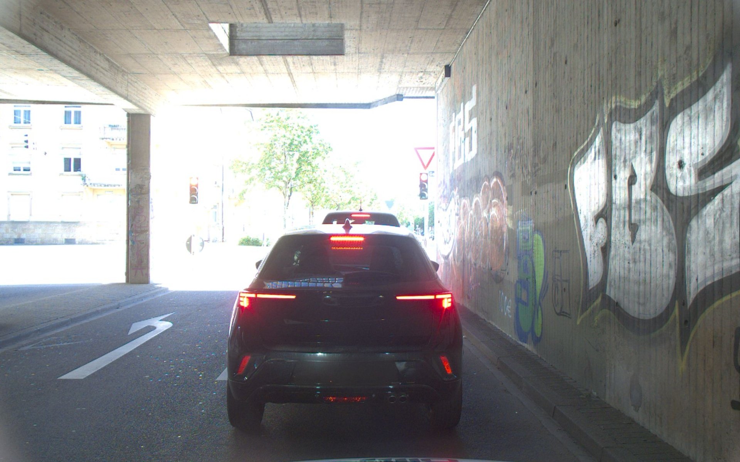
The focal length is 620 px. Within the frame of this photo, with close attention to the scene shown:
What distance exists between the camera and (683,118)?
417 cm

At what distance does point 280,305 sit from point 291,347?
13.3 inches

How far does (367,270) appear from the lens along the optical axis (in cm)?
438

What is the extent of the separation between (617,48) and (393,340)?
303cm

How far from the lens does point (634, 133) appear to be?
16.0 feet

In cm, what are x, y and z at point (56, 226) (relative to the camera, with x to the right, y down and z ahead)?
(-2404, -7, 4676)

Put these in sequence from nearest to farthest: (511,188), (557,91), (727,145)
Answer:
(727,145), (557,91), (511,188)

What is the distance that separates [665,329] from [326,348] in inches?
94.2

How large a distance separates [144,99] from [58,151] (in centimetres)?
3711

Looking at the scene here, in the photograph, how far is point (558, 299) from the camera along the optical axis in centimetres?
666

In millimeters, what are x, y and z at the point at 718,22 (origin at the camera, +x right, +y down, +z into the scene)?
(2088, -1189, 3796)

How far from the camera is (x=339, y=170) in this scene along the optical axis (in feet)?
256

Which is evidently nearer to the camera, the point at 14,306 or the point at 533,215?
the point at 533,215

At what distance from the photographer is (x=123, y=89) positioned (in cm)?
1342

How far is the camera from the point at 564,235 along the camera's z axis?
6449mm

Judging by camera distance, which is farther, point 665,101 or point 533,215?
point 533,215

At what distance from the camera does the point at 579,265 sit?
606 cm

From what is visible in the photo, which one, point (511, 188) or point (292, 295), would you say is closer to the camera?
point (292, 295)

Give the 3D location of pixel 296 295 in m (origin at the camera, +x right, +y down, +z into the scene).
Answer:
(-0.54, 0.45, 4.26)

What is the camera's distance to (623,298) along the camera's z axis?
16.7ft

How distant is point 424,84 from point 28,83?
9.49 metres

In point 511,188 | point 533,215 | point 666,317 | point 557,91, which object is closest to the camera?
point 666,317

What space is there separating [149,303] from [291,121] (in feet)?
141
